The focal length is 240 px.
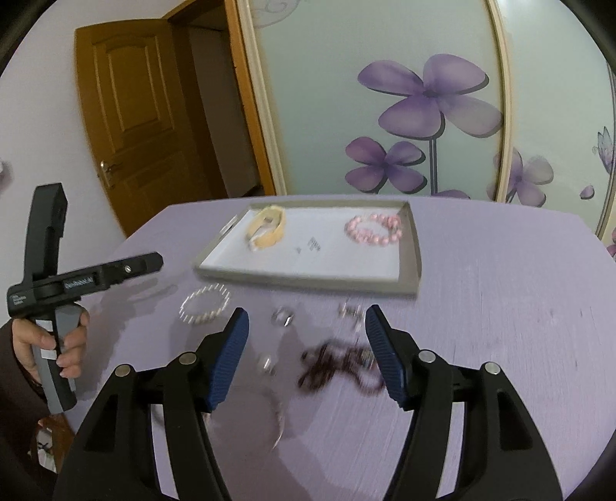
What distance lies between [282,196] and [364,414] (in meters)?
0.455

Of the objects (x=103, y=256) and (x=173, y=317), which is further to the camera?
(x=103, y=256)

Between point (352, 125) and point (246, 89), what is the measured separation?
1.245 feet

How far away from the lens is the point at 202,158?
1.691m

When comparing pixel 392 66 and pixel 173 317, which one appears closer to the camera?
pixel 173 317

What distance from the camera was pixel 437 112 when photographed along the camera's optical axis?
55.6cm

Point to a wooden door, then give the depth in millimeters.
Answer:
(131,115), 980 millimeters

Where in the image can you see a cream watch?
[267, 231]

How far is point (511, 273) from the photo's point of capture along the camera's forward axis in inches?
8.85

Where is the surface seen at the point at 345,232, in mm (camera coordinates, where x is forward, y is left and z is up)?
(360, -59, 27)

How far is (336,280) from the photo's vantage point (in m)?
0.245

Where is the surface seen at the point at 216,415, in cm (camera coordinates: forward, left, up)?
(16.1, 8.1, -14.6)

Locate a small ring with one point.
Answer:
(283, 318)

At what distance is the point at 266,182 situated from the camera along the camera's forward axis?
0.862 meters

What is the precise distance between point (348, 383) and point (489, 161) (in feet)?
2.649

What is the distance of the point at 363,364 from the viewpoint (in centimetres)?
18.6

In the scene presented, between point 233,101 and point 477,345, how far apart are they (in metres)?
2.730

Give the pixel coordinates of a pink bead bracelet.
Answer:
(373, 229)

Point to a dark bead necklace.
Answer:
(335, 366)

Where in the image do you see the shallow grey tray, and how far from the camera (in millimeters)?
[308, 283], 260 millimeters

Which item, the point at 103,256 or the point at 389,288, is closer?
the point at 389,288

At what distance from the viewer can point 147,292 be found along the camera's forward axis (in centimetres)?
31.7

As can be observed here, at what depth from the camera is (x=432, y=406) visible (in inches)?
1.98
